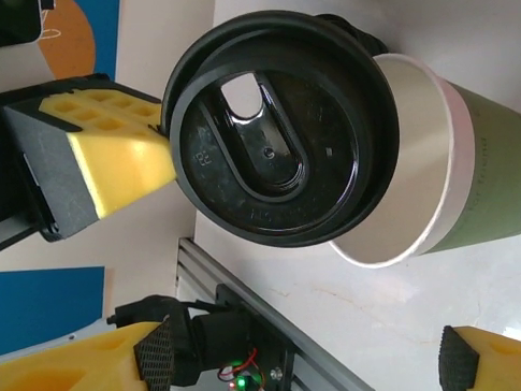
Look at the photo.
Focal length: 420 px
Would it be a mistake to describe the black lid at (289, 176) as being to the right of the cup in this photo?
Yes

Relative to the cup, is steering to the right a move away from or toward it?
Toward

